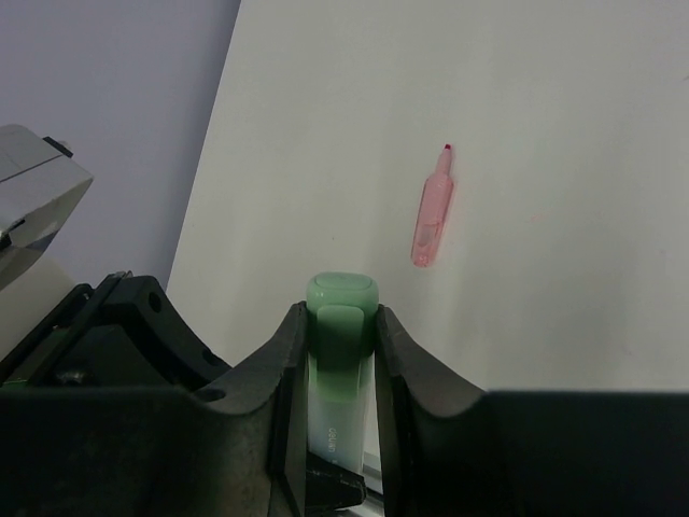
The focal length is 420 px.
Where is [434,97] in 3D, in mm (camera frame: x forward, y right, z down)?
(424, 86, -167)

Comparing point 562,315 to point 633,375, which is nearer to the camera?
point 633,375

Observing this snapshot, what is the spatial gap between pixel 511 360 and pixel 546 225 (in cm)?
10.9

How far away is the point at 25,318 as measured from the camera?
0.122 m

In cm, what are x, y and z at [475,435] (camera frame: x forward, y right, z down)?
(4.2, 1.3, 1.7)

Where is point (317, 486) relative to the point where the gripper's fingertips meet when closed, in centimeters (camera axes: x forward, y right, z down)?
(1.3, -1.1, 6.7)

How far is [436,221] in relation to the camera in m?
0.382

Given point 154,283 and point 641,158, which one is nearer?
point 154,283

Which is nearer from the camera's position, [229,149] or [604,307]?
[604,307]

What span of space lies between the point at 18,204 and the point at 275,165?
46.9 centimetres

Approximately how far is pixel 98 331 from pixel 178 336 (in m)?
0.030

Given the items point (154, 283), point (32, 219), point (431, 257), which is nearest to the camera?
point (32, 219)

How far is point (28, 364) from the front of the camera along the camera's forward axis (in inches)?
4.44

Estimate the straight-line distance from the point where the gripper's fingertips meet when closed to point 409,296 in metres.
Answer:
0.248

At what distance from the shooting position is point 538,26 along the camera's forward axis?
0.374 m

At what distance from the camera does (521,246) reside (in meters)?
0.341

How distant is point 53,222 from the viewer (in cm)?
11.1

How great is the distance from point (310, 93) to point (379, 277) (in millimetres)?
275

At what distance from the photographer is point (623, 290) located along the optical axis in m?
0.292

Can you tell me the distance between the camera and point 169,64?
0.652 meters

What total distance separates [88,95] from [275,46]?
26.4cm

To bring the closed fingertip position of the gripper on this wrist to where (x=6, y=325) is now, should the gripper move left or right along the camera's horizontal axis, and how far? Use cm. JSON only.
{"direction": "left", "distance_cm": 9.3}

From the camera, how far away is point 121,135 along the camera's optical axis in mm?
602

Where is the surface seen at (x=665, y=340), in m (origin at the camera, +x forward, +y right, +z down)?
(0.273, 0.207, 0.051)

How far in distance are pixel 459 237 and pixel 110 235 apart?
1.622ft

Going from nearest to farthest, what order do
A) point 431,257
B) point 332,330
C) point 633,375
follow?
point 332,330, point 633,375, point 431,257

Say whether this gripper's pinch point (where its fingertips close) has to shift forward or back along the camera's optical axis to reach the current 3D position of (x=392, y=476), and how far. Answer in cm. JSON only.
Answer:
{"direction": "back", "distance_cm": 5.9}
